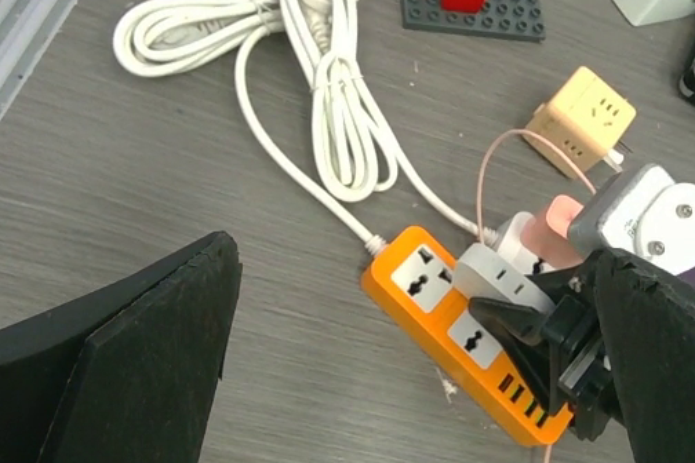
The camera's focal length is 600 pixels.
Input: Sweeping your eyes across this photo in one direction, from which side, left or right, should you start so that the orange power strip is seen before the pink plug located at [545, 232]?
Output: left
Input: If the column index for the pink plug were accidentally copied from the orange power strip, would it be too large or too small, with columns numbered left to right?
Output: too small
